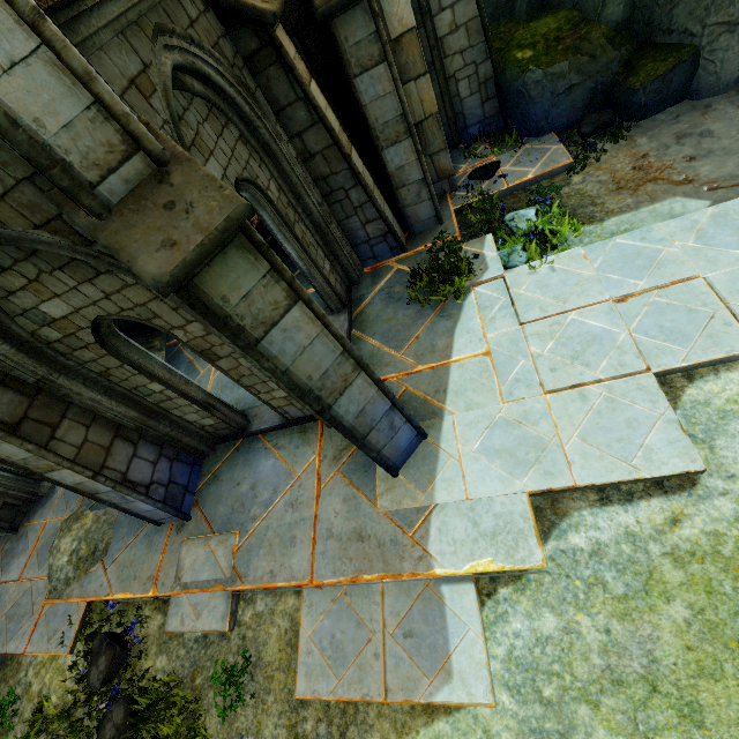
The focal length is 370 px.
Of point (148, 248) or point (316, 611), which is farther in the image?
point (316, 611)

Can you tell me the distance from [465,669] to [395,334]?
4402mm

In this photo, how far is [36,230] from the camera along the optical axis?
279 cm

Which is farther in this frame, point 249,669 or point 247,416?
point 247,416

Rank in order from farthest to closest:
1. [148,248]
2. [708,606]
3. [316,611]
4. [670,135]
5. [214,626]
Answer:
[670,135] > [214,626] > [316,611] > [708,606] > [148,248]

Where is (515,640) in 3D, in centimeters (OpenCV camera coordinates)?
(145, 268, 366)

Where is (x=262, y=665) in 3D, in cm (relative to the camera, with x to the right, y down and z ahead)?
(-131, 362, 452)

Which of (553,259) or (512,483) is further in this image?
(553,259)

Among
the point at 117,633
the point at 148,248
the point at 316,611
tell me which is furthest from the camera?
the point at 117,633

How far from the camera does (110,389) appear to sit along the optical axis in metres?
5.05

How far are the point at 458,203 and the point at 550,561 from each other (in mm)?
6462

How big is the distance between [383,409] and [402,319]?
2.47 m

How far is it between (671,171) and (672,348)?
3508 mm

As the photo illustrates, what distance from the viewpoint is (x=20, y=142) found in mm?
1979

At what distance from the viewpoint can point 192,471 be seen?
625 centimetres

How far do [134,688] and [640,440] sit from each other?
7.17 meters

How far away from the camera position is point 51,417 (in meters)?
4.55

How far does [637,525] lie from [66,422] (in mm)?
6693

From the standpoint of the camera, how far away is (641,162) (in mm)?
6238

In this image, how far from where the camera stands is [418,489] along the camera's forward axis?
464cm

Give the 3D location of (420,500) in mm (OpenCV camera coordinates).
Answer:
(633, 1614, 4551)

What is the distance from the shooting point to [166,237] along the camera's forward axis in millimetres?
2359

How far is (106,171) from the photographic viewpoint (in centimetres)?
228
